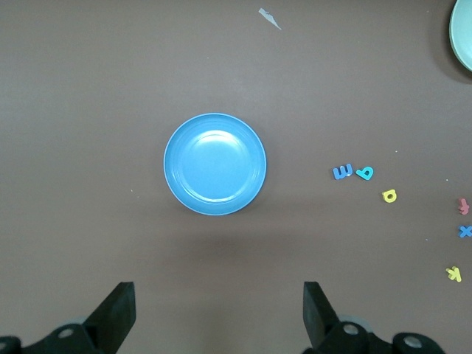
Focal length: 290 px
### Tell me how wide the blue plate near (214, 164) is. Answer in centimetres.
19.7 cm

